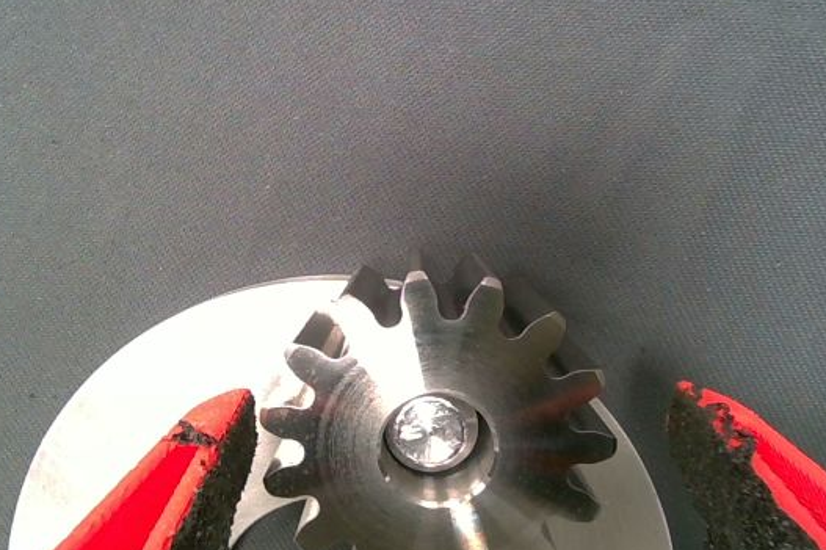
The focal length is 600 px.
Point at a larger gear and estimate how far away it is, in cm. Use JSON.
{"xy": [438, 437], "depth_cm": 8.8}
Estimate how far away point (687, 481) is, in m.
0.09
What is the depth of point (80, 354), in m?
0.12
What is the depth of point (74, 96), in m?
0.12
